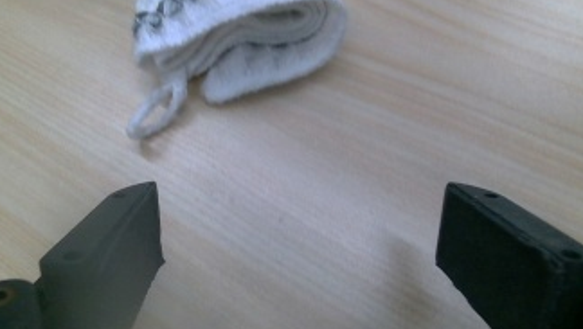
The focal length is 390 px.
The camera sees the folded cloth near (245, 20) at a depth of 5 inches.
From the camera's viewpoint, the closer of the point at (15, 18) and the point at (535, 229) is the point at (535, 229).
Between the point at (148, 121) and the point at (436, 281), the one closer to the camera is the point at (436, 281).
